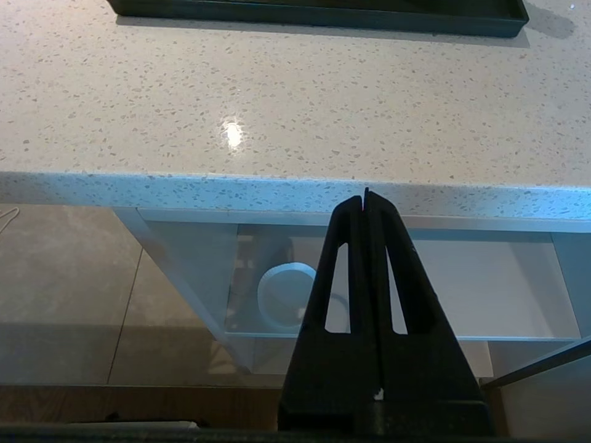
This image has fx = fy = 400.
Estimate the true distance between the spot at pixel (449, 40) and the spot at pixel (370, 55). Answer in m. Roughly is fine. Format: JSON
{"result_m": 0.07}
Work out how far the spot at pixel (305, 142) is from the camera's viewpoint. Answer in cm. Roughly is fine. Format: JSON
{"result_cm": 26}
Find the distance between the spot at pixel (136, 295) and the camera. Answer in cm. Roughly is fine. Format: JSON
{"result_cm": 110}
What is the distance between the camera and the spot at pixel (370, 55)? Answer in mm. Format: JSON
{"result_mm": 304}
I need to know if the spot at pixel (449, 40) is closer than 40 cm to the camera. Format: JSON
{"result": true}
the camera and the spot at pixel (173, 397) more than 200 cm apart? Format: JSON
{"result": false}
